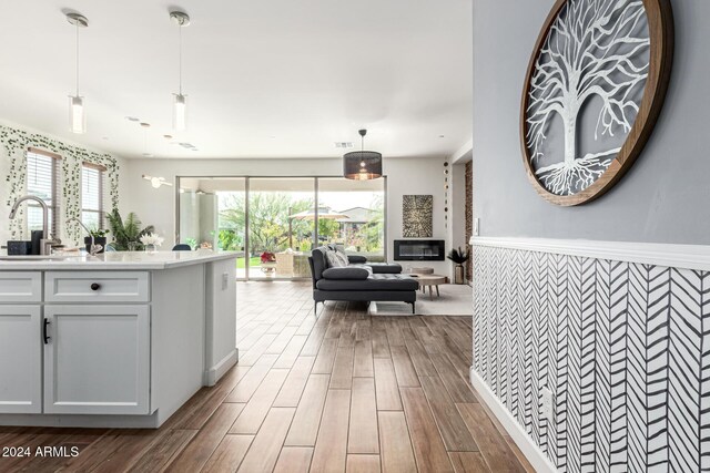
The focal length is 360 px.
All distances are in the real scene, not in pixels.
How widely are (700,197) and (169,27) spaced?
11.8ft

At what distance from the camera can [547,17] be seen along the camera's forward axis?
5.17 ft

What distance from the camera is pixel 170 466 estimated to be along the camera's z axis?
1604mm

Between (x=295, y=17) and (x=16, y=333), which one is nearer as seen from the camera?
(x=16, y=333)

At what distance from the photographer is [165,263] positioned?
1837mm

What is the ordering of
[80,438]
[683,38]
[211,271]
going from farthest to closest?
[211,271] > [80,438] > [683,38]

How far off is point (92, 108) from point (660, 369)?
20.6 feet

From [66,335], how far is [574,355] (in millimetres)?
2384

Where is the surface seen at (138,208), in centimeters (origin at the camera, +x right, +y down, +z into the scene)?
(-493, -63, 813)

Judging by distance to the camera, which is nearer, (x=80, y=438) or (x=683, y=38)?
(x=683, y=38)

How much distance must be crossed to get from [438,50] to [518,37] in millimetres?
1624

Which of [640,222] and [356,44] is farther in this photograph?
[356,44]

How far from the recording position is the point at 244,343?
3.43 metres

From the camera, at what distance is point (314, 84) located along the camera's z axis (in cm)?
411

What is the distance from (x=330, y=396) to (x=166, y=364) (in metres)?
0.99

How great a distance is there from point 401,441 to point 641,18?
1936mm

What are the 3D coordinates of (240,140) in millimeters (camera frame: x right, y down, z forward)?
(-2098, -1763, 6531)

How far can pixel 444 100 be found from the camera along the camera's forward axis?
4.62 metres

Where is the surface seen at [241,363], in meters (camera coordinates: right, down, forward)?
(-0.92, 1.03, 2.89)

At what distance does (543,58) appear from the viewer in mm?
1625

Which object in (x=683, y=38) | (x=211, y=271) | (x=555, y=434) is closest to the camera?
(x=683, y=38)

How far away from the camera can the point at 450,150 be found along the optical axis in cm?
733

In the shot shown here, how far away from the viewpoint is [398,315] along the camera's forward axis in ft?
15.0
